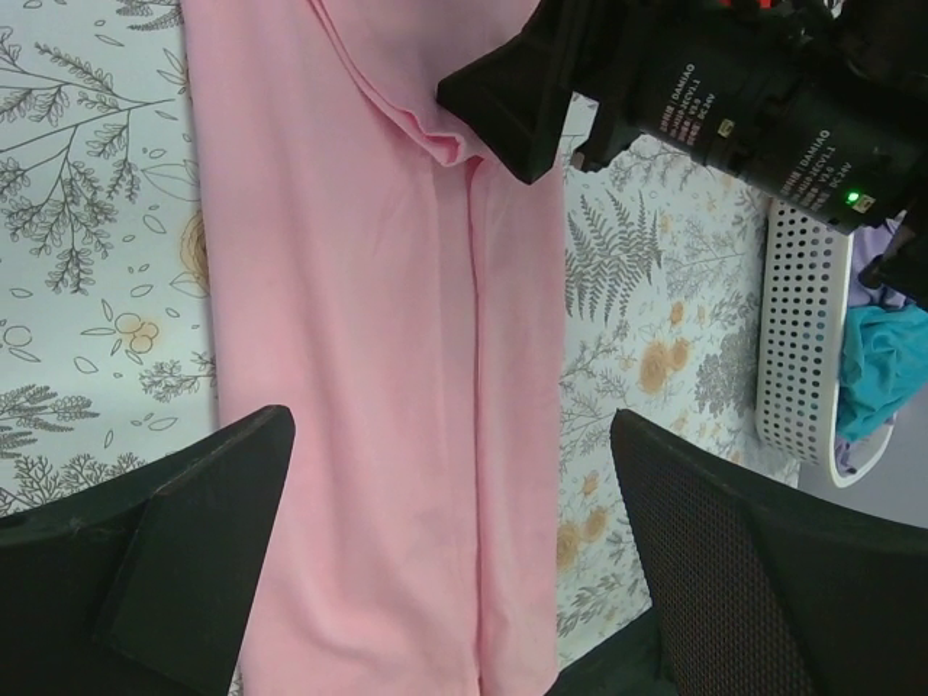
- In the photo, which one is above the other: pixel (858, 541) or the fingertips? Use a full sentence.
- In the photo, the fingertips are above pixel (858, 541).
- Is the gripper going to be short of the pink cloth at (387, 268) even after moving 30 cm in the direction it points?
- no
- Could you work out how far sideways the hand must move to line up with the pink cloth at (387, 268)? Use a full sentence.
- The lateral move that lines the hand up with the pink cloth at (387, 268) is 1.4 in left.
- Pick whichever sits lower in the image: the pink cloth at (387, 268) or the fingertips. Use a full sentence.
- In the image, the fingertips appear lower than the pink cloth at (387, 268).
